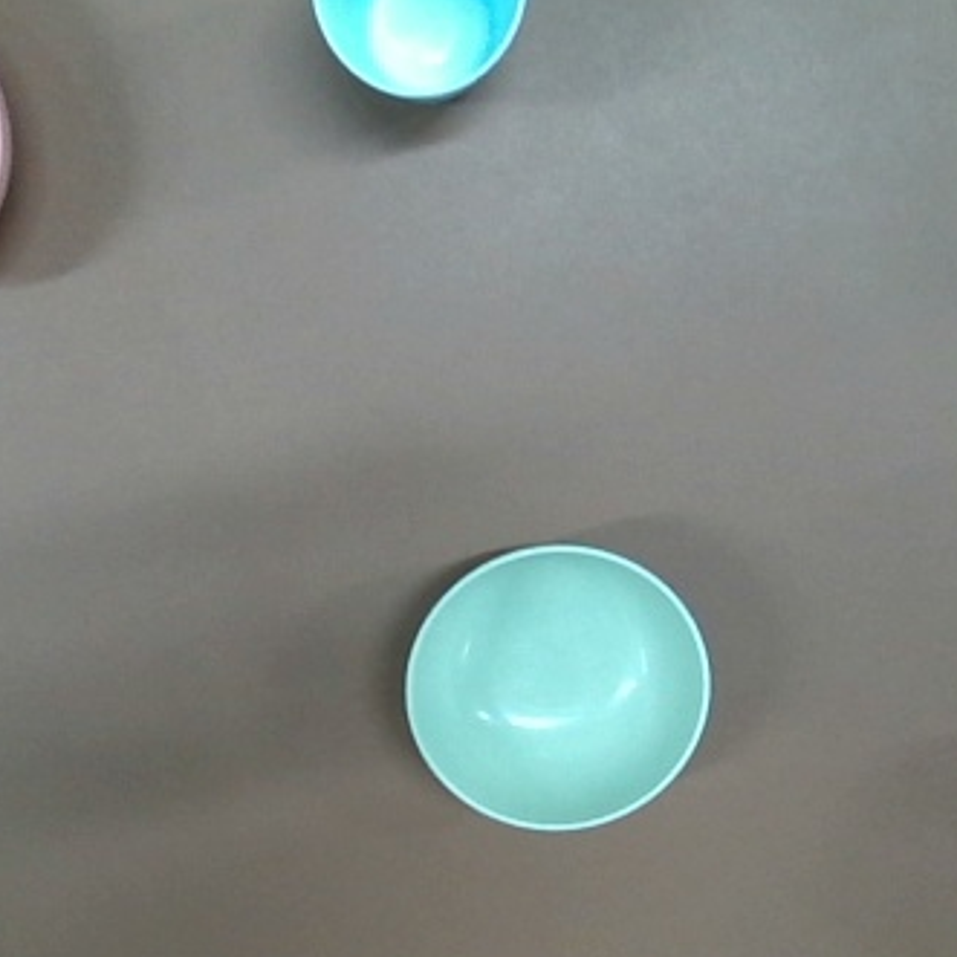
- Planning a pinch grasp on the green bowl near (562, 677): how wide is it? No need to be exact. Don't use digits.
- one hundred forty-one millimetres
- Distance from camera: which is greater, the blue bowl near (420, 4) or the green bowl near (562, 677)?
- the green bowl
